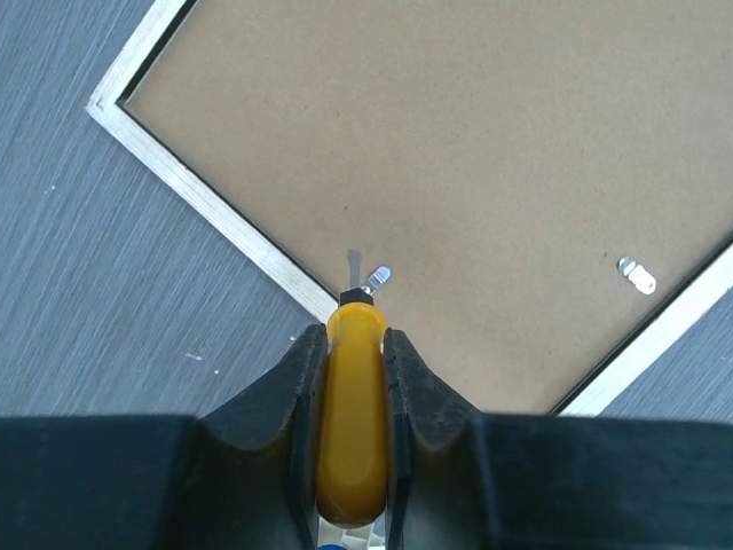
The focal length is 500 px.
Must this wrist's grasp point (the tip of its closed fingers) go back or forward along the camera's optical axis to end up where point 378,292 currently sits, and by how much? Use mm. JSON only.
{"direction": "forward", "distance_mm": 136}

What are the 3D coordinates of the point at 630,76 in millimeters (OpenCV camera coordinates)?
(136, -102, 255)

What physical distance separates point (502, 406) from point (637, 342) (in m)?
0.080

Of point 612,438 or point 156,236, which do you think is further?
point 156,236

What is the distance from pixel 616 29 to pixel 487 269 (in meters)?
0.139

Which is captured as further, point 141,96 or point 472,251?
point 141,96

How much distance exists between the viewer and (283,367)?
10.3 cm

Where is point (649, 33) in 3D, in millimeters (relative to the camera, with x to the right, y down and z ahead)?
(144, -123, 252)

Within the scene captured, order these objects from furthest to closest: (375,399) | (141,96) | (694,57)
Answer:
1. (141,96)
2. (694,57)
3. (375,399)

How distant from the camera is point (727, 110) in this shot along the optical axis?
0.250m

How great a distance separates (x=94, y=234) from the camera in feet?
1.042

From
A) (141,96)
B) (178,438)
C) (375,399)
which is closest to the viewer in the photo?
(178,438)

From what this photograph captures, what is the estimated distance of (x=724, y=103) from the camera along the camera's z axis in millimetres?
250

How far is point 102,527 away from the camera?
0.096 ft

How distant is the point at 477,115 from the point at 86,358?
29.1 cm

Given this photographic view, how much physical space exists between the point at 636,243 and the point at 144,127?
290mm

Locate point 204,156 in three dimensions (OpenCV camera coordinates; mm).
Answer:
(-97, -71, 293)

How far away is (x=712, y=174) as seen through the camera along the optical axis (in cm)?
25.4

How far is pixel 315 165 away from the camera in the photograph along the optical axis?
0.929 feet

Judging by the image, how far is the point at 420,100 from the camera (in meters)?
0.271

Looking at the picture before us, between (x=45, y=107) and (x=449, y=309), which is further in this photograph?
(x=45, y=107)

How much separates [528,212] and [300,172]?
12.9 centimetres

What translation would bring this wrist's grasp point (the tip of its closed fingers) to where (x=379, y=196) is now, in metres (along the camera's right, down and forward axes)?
(0.012, -0.063, 0.130)

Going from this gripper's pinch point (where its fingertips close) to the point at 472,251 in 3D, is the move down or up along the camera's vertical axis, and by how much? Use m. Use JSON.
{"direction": "up", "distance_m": 0.032}

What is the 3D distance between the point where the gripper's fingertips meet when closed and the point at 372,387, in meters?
0.054

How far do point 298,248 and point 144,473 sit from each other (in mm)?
261

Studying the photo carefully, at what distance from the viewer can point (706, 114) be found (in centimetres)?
25.2
